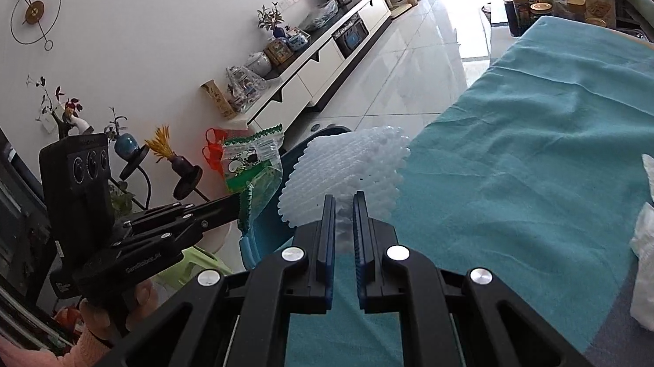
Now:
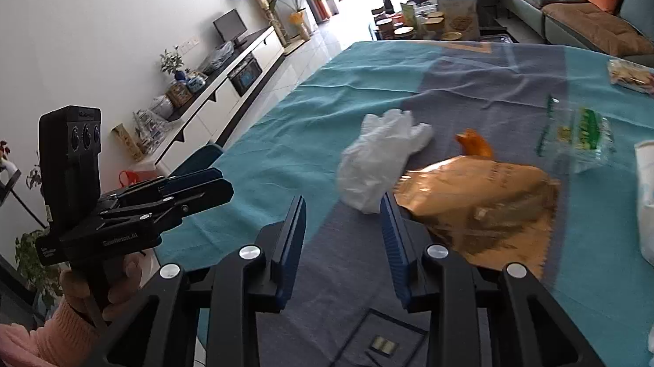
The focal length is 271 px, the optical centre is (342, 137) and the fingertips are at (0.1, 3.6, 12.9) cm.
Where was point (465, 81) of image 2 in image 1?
out of view
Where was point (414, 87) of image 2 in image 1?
out of view
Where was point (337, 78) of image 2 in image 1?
[550, 68]
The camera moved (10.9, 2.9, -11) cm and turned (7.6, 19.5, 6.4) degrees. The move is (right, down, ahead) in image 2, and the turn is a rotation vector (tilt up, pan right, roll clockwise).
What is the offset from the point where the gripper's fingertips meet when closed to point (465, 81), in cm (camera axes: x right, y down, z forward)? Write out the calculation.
Same point in image 1: out of view, so can't triangulate
Depth ≈ 26.2 cm
Right of the camera ≈ 13.1 cm
Down from the camera ≈ -5.9 cm
Offset = (right, down, depth) − fingertips = (13.1, -5.9, 26.2) − (0.1, 3.6, 12.9) = (13.0, -9.5, 13.3) cm
Between the fingers? no
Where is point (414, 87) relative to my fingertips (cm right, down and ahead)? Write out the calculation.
Same point in image 1: out of view, so can't triangulate
Depth ≈ 28.5 cm
Right of the camera ≈ 7.9 cm
Down from the camera ≈ -5.4 cm
Offset = (right, down, depth) − fingertips = (7.9, -5.4, 28.5) − (0.1, 3.6, 12.9) = (7.8, -9.0, 15.6) cm
Between the fingers? no
